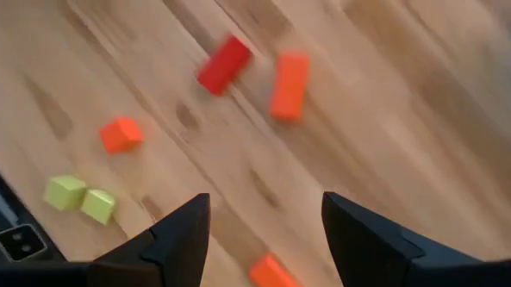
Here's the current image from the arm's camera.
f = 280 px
From the end effector fingertips to the small orange block seen at (274, 282) it is 0.23 m.
With the gripper as reference, the orange cube seen at (121, 135) sits to the left.
In the pointing direction, the distance still to close between the jaws and the orange cube seen at (121, 135) is 0.20 m.
